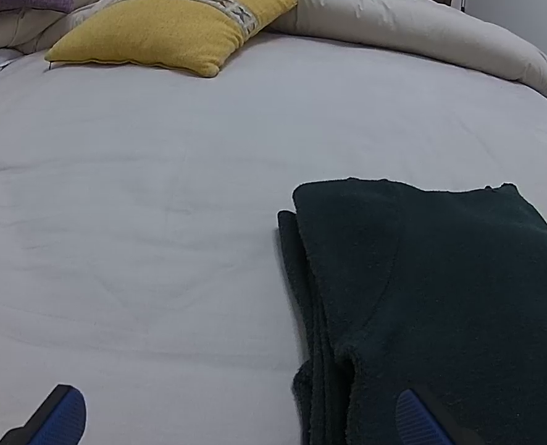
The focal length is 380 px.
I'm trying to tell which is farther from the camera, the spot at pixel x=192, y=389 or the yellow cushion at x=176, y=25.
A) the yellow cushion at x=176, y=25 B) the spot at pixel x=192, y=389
A
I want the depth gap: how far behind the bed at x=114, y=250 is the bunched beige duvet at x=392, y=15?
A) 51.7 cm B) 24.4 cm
A
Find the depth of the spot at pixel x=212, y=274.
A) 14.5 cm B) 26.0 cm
B
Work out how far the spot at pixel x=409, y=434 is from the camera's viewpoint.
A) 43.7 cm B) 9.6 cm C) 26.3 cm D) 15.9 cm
B
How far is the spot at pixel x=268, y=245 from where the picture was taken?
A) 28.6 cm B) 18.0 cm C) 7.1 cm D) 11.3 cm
A
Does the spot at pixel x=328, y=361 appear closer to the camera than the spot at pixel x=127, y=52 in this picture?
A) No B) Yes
B
